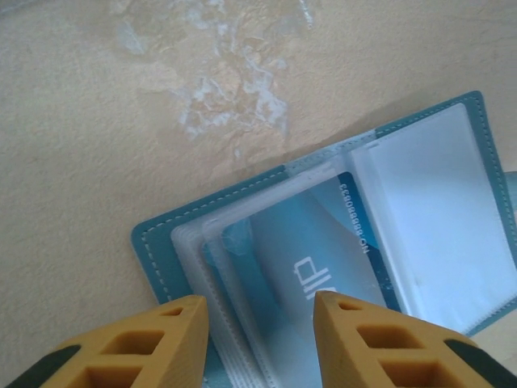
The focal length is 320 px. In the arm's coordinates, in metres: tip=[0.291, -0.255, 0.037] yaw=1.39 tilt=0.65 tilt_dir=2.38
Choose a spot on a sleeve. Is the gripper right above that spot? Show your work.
Sleeve: pixel (235, 251)
Where the gripper would land: (248, 300)
Offset right in the image ≈ -0.004 m
Offset up in the image ≈ 0.017 m
Image right, in the arm's axes = (cos(yaw), sin(yaw)) = (cos(1.39), sin(1.39)) = (0.180, 0.984)
Image up, in the arm's axes = (-sin(yaw), cos(yaw)) = (-0.984, 0.180)
Move = offset right × image right + offset up × image up = -0.004 × (0.180, 0.984) + 0.017 × (-0.984, 0.180) = (-0.017, -0.001) m
Target = tip + move = (0.291, -0.255) + (-0.017, -0.001) = (0.274, -0.256) m
Distance to move = √((-0.017)² + (-0.001)²) = 0.017 m
Lined up (within 0.02 m)? 0.017 < 0.02, so yes
